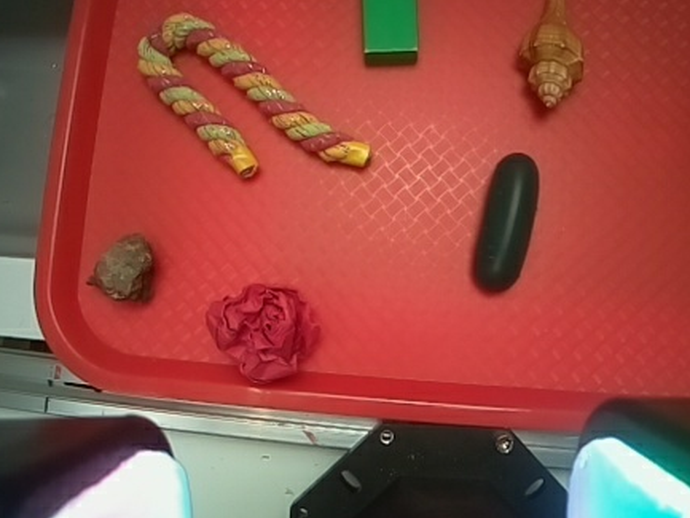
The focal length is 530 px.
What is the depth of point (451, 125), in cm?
29.9
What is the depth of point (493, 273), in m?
0.279
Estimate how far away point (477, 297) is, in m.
0.291
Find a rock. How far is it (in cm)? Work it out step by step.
Pixel: (123, 268)
Opposite edges: (109, 297), (149, 244)
Apparent span = sqrt((149 - 109)**2 + (297 - 244)**2) = 66 px
Actual span ~ 3.5 cm
Distance from the camera = focal length * actual span / apparent span = 530 * 3.5 / 66 = 28.1 cm
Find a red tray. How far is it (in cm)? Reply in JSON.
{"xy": [674, 110], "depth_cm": 29.7}
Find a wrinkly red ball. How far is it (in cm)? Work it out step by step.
Pixel: (263, 332)
Opposite edges: (244, 289), (287, 376)
Apparent span = sqrt((287 - 244)**2 + (376 - 289)**2) = 97 px
Actual span ~ 4.9 cm
Distance from the camera = focal length * actual span / apparent span = 530 * 4.9 / 97 = 26.8 cm
